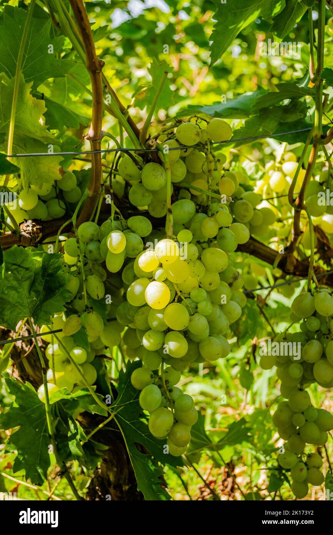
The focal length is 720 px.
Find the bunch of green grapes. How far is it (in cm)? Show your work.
Position in the image: (46, 199)
Edge pixels: (7, 218), (78, 186)
Apparent span = sqrt((78 - 7)**2 + (218 - 186)**2) = 78 px
Physical span ~ 9.2 cm
Depth = focal length * physical span / apparent span = 720 * 9.2 / 78 = 84.9 cm
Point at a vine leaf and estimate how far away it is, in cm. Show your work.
Position in the image: (141, 439)
Edge pixels: (120, 370), (159, 499)
Apparent span = sqrt((159 - 120)**2 + (499 - 370)**2) = 135 px
Physical span ~ 16.0 cm
Depth = focal length * physical span / apparent span = 720 * 16.0 / 135 = 85.3 cm
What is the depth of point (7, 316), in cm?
81.0
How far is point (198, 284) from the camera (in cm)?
78.1
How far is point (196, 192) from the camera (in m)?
0.837
